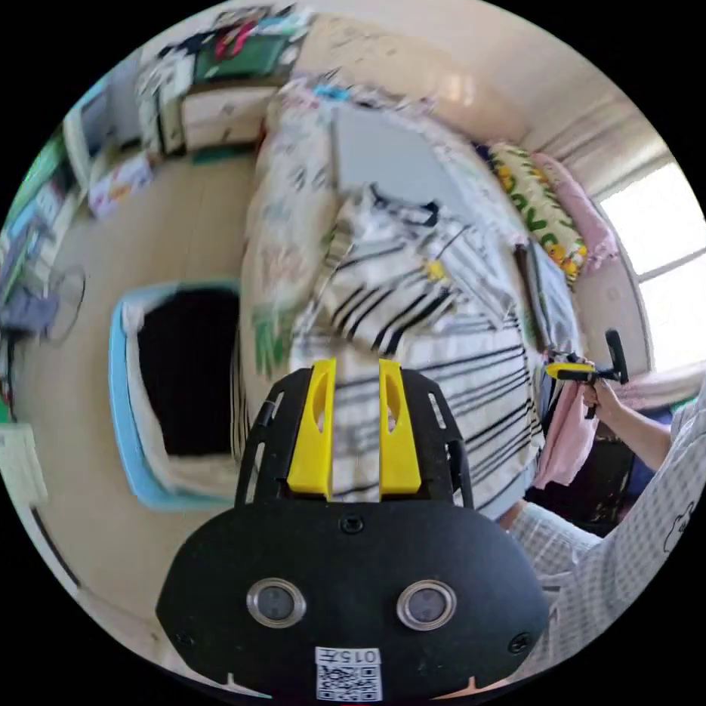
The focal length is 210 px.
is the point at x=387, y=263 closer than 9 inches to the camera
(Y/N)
N
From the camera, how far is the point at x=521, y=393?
16.8 inches
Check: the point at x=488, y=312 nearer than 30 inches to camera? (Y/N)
Y
